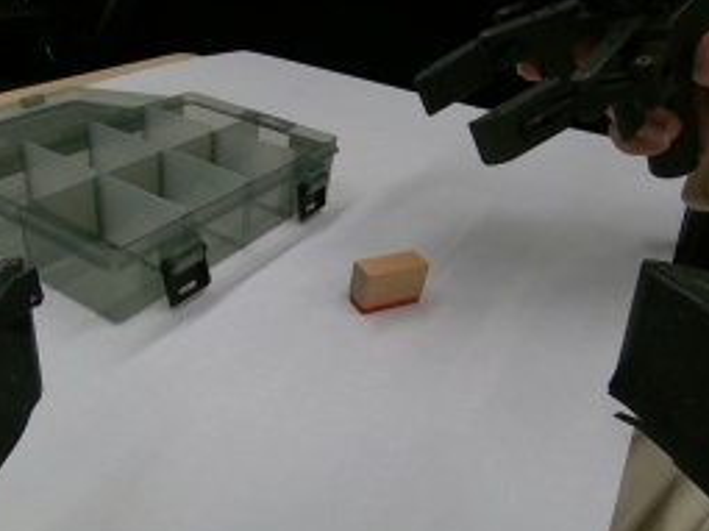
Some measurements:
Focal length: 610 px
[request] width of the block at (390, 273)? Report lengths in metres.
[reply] About 0.026 meters
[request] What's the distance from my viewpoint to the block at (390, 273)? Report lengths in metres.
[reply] About 0.297 meters
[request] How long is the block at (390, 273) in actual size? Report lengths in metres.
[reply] About 0.039 meters
